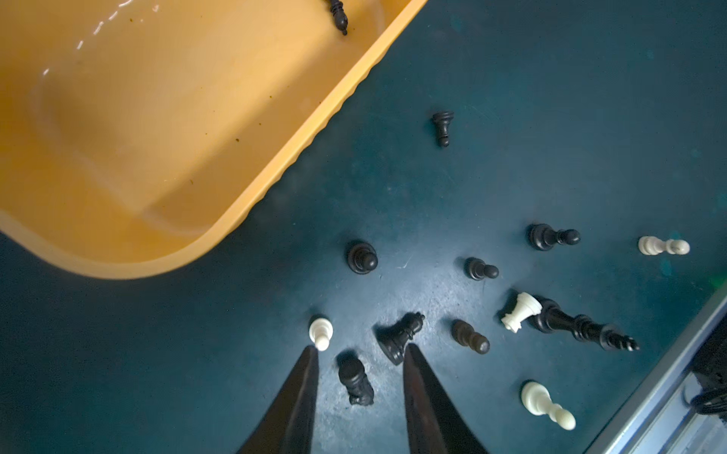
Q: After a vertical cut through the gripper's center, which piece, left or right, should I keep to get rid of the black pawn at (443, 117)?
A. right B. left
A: B
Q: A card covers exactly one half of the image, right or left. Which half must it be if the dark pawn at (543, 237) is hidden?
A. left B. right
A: B
